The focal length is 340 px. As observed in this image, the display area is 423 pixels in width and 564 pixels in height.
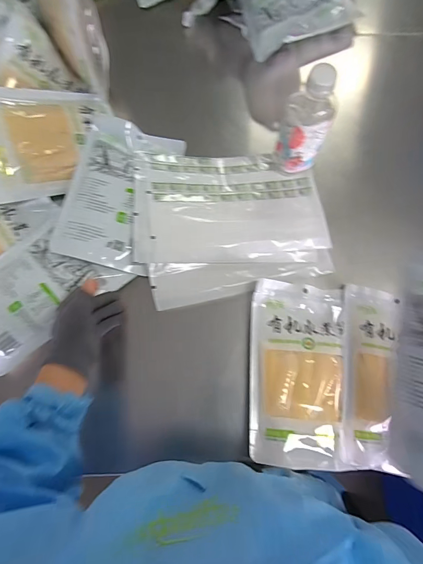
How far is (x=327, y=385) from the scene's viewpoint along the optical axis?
1.539 ft

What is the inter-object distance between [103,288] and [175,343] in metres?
0.148

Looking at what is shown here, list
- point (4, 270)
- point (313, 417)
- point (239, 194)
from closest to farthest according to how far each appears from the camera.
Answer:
point (313, 417), point (4, 270), point (239, 194)

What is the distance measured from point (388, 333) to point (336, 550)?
363 mm

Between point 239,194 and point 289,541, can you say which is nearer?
point 289,541

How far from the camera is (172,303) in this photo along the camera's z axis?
0.529 meters

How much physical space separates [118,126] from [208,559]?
58.8cm

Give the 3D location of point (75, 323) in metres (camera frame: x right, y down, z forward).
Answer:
(-0.171, 0.052, 0.424)

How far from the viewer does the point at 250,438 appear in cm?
45.3

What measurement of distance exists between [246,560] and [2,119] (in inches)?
23.04

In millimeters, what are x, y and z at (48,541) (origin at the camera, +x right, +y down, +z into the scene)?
(-123, 195, 253)

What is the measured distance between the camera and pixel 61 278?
0.514 m

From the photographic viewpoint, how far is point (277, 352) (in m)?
0.483

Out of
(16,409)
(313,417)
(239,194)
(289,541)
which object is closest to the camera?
(289,541)

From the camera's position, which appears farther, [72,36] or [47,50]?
[47,50]

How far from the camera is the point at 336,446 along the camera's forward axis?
0.443 metres

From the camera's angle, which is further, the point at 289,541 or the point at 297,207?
the point at 297,207

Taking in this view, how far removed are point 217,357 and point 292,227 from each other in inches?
9.83

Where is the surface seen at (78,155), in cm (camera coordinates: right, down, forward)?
(-21.6, -20.5, 54.2)

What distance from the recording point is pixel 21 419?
1.109 ft

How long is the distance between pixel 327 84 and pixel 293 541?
1.600 ft

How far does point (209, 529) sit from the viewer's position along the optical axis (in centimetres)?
24.4

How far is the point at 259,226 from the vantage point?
55.4cm
